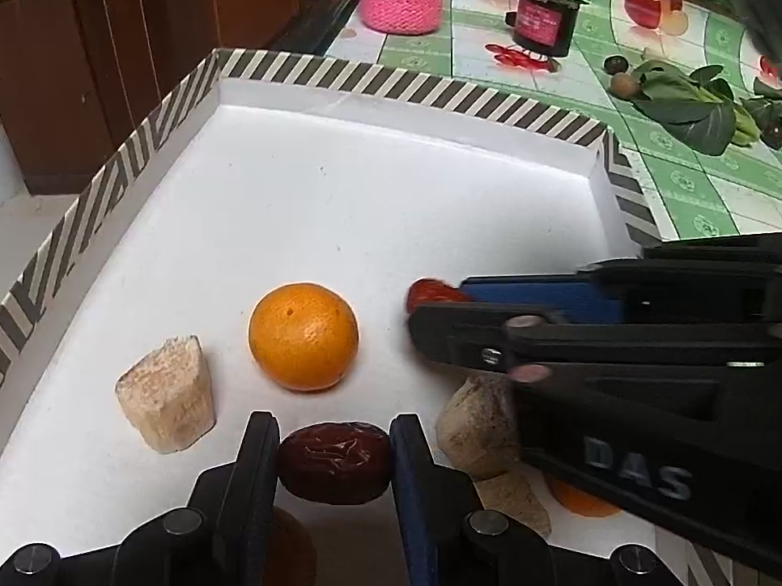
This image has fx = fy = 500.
- Seen from the camera, which direction should I sweep my arm to get from the whole orange at column 303, row 336 over to the pale cut chunk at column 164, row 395: right or left?
- left
- If you tore the picture into two strips with a vertical tear separating the pale cut chunk from the dark red date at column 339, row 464, which strip would the dark red date be on, the left or right strip?
- right
